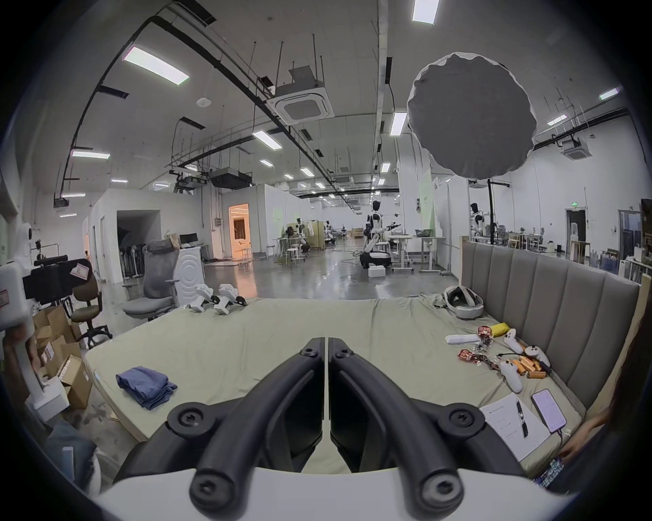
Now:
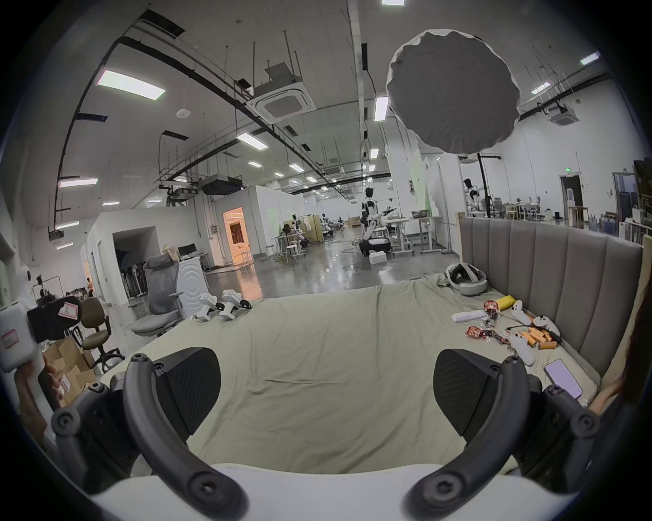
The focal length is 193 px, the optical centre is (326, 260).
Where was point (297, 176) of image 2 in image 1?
[307, 180]
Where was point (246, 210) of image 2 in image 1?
[252, 208]
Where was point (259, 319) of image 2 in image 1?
[253, 318]
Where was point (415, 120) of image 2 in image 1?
[431, 140]
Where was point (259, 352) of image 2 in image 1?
[250, 350]
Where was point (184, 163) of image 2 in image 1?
[197, 152]
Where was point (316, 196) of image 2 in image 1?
[323, 202]
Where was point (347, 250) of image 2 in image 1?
[347, 260]
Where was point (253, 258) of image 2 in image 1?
[252, 256]
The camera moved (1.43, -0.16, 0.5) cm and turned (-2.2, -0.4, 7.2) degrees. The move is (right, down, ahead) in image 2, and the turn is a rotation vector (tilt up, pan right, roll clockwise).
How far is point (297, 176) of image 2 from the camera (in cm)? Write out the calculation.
Same point in image 1: (307, 180)
Lens distortion: small
Corrected for the turn = (307, 180) rotated by (2.2, 0.4, -7.2) degrees = (298, 174)
Parallax in y = 174 - 176 = -2 px, too small to triangulate
Depth by eye ≈ 746.6 cm
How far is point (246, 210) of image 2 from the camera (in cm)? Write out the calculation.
Same point in image 1: (252, 208)
Lens distortion: small
Corrected for the turn = (252, 208) rotated by (2.2, 0.4, -7.2) degrees = (246, 210)
Parallax in x = 246 - 246 = 0 px, too small to triangulate
Depth by eye ≈ 707.5 cm
